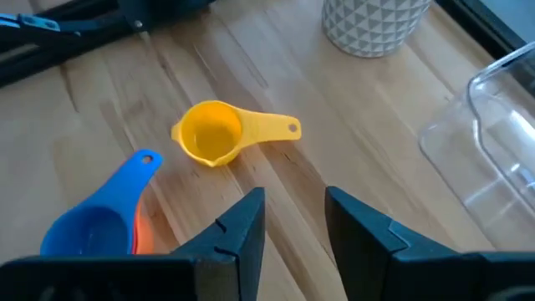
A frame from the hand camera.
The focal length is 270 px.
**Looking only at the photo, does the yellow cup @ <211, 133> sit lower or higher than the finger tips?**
The yellow cup @ <211, 133> is higher in the photo.

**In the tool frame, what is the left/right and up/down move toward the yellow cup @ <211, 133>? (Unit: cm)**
You'd move 8.6 centimeters left and 4.2 centimeters down.

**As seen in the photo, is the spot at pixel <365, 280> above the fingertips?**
No.

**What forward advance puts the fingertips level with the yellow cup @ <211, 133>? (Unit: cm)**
Roughly 22.5 centimeters ahead of the tips.

